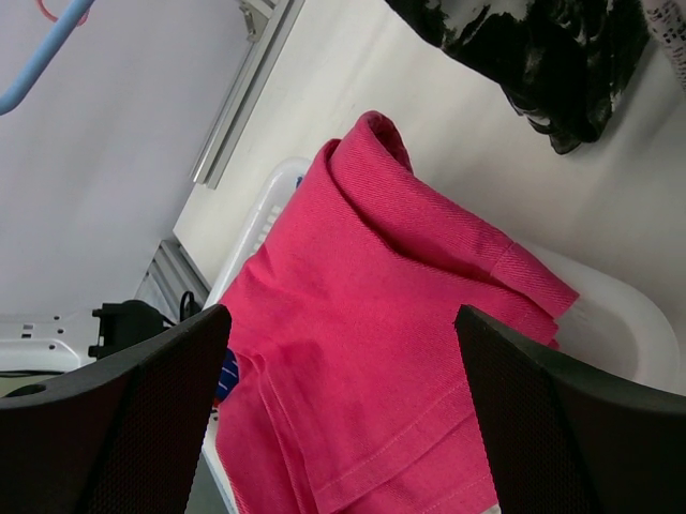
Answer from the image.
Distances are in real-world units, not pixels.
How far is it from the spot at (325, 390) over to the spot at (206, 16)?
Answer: 621 millimeters
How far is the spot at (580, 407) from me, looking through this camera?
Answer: 70 millimeters
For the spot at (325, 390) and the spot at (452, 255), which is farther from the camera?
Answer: the spot at (325, 390)
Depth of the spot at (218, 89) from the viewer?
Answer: 720 millimeters
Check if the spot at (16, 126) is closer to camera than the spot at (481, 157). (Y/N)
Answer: N
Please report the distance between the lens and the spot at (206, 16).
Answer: 656 millimeters
